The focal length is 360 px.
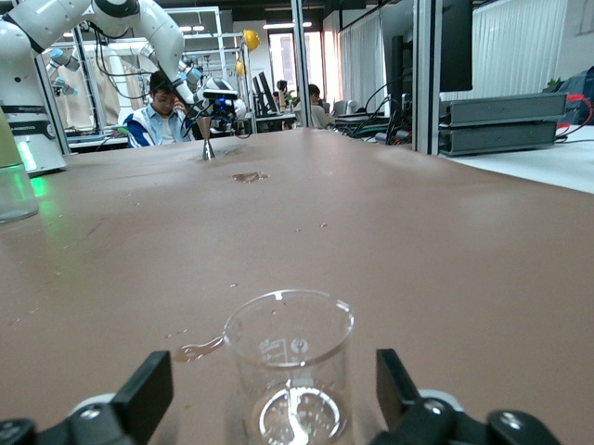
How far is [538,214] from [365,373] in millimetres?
315

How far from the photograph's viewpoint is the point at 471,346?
20.5 cm

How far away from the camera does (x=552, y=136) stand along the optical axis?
0.82 meters

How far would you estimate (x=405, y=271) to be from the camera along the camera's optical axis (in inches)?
11.70

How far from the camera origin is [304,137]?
142.8 cm

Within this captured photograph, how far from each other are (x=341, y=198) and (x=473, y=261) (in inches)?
9.81

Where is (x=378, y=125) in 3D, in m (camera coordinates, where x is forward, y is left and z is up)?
(1.397, -0.307, 0.383)

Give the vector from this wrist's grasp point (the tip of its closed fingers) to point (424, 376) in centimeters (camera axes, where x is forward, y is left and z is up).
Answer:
(2.3, -7.6, -2.0)

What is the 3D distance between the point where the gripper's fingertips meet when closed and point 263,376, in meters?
0.04

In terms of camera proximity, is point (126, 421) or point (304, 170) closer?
point (126, 421)

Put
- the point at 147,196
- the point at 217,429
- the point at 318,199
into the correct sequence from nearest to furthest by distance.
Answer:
the point at 217,429 < the point at 318,199 < the point at 147,196

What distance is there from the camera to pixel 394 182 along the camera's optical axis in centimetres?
58.6

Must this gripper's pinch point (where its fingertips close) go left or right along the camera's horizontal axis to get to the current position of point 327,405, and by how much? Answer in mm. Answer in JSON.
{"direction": "right", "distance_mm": 24}

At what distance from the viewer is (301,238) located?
387 millimetres

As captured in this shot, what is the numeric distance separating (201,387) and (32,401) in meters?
0.09

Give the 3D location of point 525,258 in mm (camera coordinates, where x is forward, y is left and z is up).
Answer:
(298, -190, -29)

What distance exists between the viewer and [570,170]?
0.61 metres

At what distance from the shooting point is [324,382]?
190 millimetres

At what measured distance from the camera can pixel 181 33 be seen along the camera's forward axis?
112.2 cm

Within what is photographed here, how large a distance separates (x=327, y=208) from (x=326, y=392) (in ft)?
1.05

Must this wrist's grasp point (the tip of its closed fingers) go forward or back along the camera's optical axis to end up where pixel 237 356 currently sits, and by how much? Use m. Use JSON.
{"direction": "forward", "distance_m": 0.050}

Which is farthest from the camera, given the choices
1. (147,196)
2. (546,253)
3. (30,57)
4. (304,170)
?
(30,57)

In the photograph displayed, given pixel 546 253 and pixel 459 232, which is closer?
pixel 546 253

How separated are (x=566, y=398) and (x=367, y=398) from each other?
0.301ft

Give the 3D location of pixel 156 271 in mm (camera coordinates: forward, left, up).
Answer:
(338, 135, -45)

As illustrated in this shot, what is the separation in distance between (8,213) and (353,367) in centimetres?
61.6

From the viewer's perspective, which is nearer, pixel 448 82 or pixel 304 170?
pixel 304 170
